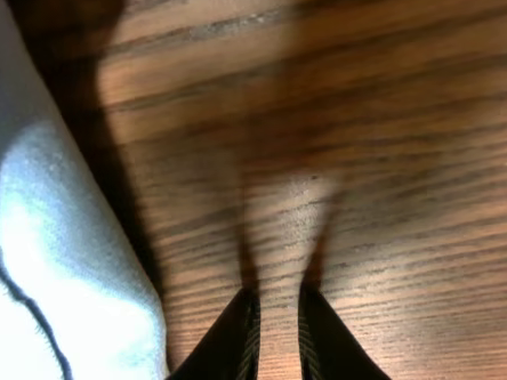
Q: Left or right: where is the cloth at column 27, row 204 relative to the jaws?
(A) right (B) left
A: B
